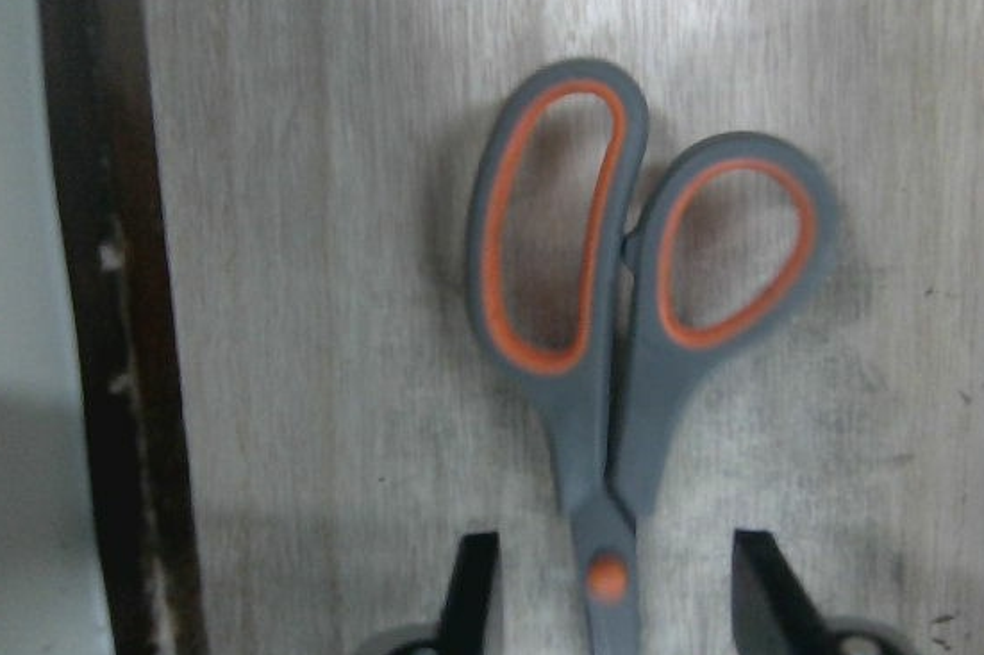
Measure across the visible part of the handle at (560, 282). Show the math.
Real size ≈ 3.3 cm
Edge pixels: (469, 270), (612, 289)
Size in pixels = √((612 − 469)² + (289 − 270)²) = 144 px
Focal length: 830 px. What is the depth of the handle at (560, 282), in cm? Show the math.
Depth = focal length × real size ÷ size in pixels = 830 × 3.3 ÷ 144 = 19.0 cm
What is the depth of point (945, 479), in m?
0.200
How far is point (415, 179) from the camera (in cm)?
19.0
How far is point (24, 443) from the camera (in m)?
0.108
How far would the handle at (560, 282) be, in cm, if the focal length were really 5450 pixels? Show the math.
Depth = focal length × real size ÷ size in pixels = 5450 × 3.3 ÷ 144 = 124.9 cm
